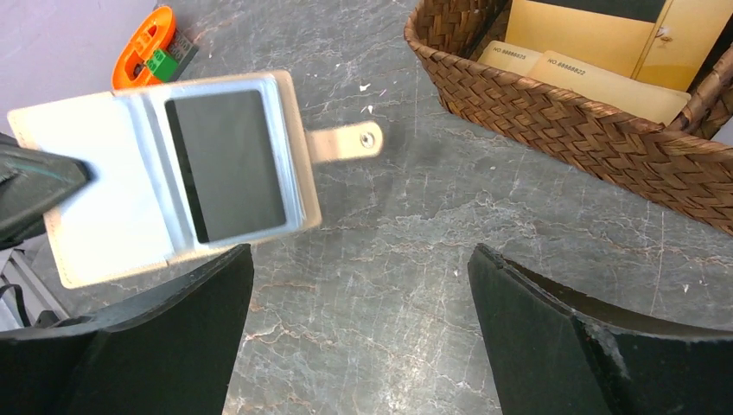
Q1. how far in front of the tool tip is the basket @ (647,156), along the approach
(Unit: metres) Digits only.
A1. 0.038

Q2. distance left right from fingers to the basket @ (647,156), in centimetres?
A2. right 12.5

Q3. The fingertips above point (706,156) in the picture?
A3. no

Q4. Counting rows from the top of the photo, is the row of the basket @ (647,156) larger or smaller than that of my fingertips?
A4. smaller

